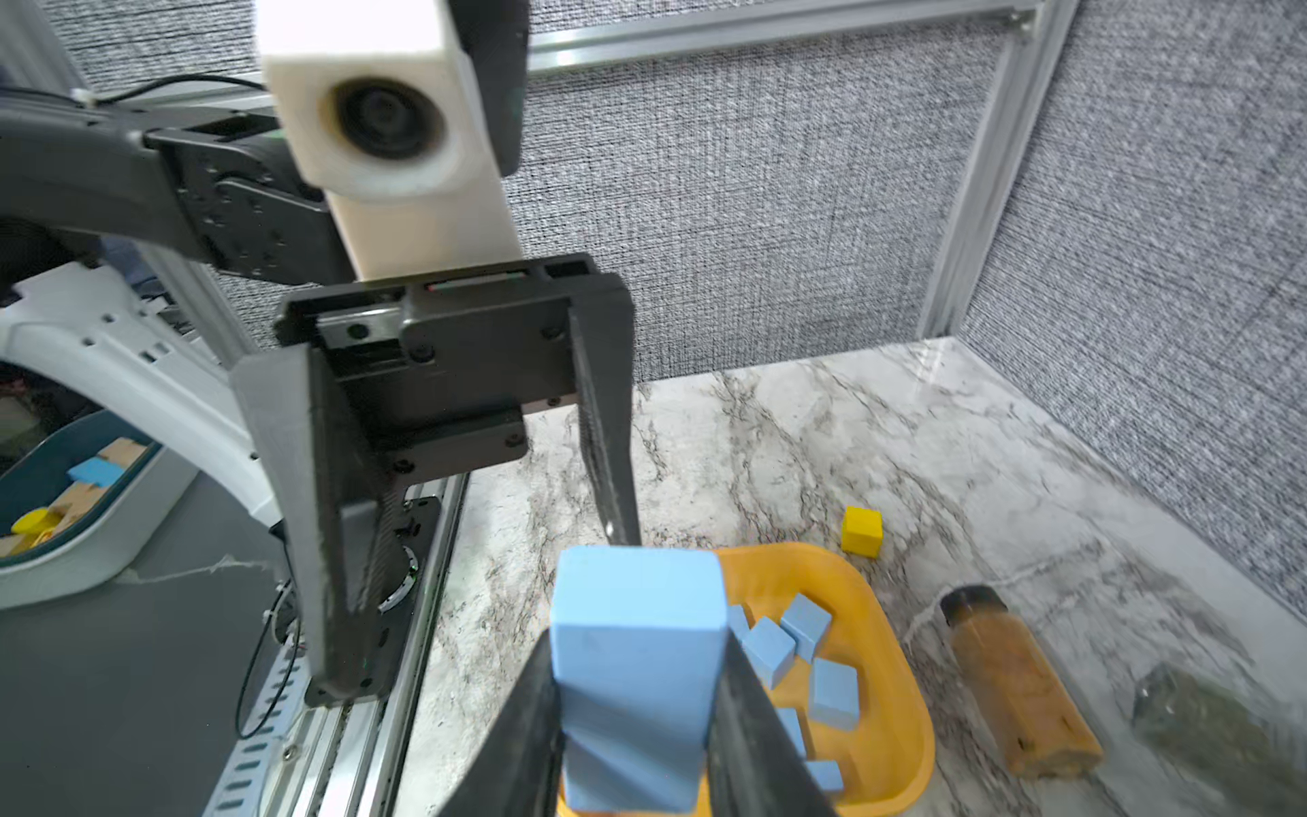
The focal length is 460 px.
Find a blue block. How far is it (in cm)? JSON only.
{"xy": [637, 617], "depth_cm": 7.3}
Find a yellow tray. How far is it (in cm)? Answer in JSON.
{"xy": [882, 753], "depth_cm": 30.4}
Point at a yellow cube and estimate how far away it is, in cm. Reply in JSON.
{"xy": [864, 532], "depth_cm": 43.4}
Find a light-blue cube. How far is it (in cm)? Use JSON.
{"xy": [769, 645], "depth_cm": 35.8}
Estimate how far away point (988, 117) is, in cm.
59.8
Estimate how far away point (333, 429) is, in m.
0.13
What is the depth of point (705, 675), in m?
0.08
